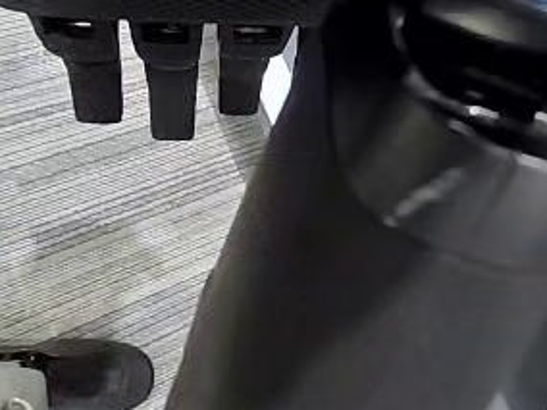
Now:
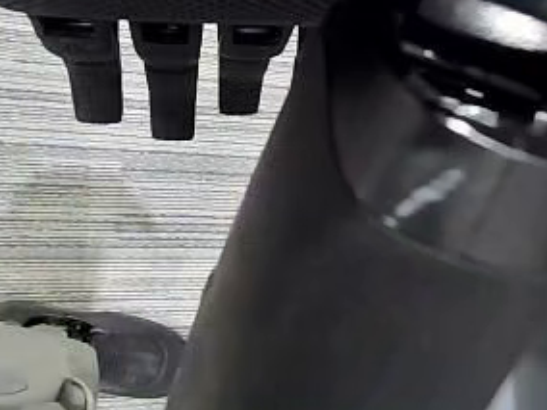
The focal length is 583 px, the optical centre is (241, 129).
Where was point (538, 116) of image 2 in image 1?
on the gripper
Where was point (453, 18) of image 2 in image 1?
on the gripper
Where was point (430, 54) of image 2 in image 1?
on the gripper
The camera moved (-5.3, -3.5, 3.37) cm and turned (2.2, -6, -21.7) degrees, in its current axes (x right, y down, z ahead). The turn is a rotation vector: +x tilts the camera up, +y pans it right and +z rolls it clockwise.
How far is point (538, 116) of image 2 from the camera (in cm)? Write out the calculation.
Match in image 1: it moves with the camera, so can't triangulate
Estimated depth: about 6.2 cm
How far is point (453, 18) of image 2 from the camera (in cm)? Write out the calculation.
Match in image 1: it moves with the camera, so can't triangulate
Estimated depth: about 6.4 cm
